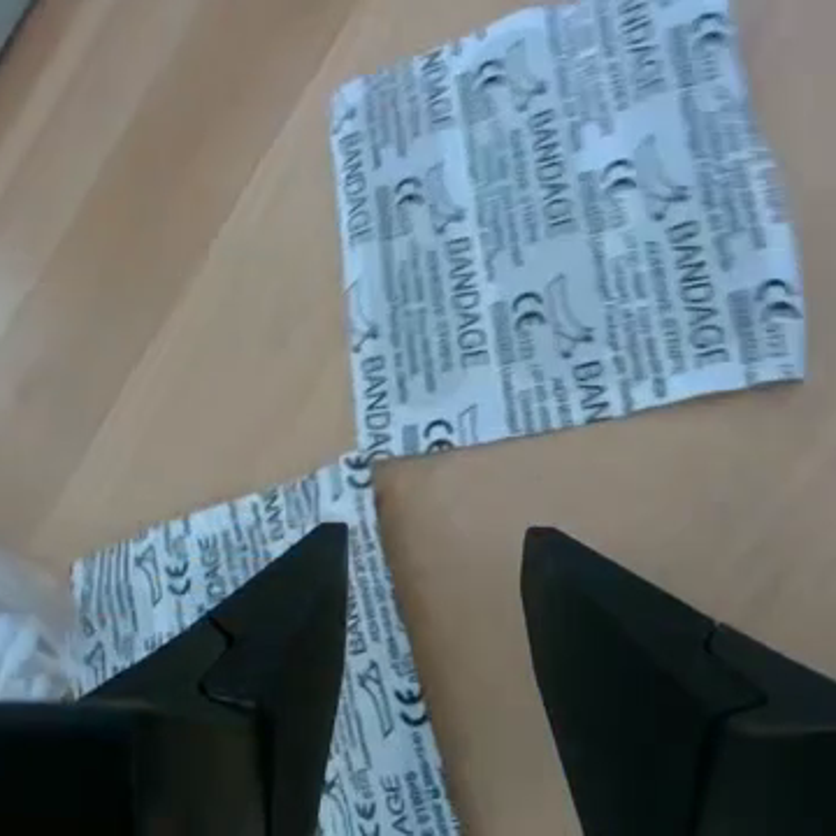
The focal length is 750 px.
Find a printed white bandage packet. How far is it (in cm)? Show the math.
Location: (572, 277)
Edge pixels: (345, 255), (779, 176)
Span in pixels = √((779 − 345)² + (255 − 176)²) = 441 px
Real span ≈ 8.5 cm
Depth = focal length × real span ÷ span in pixels = 750 × 8.5 ÷ 441 = 14.5 cm
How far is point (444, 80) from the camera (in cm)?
16.5
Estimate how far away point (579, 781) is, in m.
0.085
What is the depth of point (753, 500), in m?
0.124
